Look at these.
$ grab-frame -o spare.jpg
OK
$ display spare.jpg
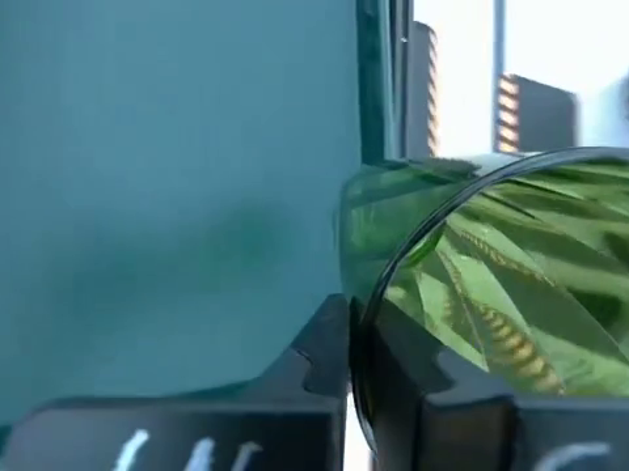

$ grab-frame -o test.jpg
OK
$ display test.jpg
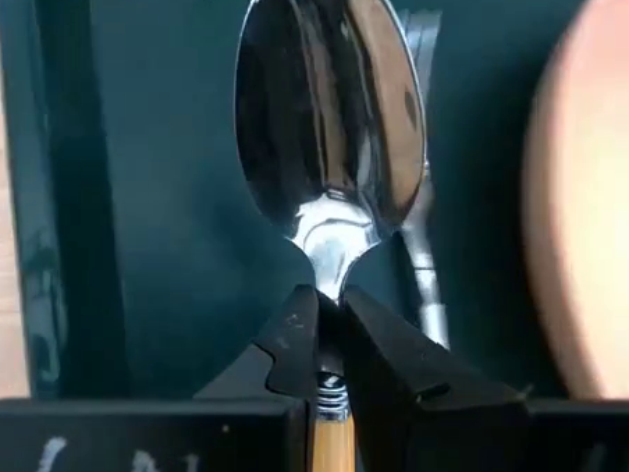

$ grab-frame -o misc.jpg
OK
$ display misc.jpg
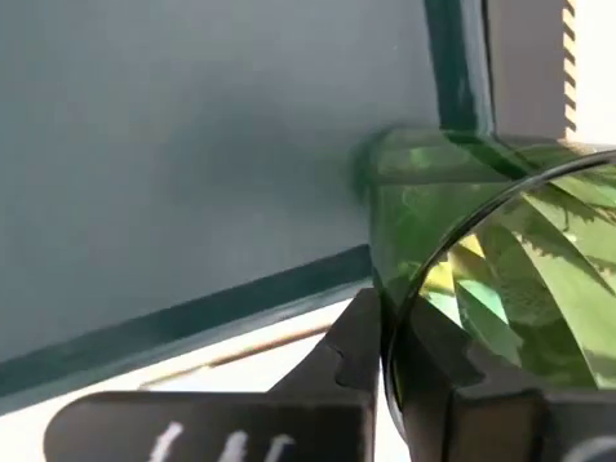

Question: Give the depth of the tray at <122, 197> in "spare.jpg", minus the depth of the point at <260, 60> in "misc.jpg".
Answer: 6.5 centimetres

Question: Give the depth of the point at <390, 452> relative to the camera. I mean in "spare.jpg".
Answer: 7.2 centimetres

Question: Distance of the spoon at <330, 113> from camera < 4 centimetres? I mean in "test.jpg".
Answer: no

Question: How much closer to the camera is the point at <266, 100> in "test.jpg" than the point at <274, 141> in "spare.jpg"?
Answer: 21.9 centimetres

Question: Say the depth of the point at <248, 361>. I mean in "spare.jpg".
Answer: 31.0 centimetres

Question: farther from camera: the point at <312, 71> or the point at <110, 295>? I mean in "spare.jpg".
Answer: the point at <312, 71>

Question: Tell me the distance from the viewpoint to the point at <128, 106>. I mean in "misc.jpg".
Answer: 20.0 centimetres

